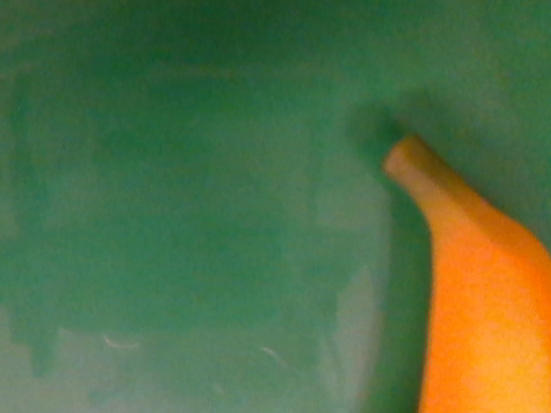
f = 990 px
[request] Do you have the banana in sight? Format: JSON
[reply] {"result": true}
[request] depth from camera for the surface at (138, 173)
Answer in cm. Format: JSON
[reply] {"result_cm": 22.2}
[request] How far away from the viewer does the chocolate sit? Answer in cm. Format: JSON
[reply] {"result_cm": null}
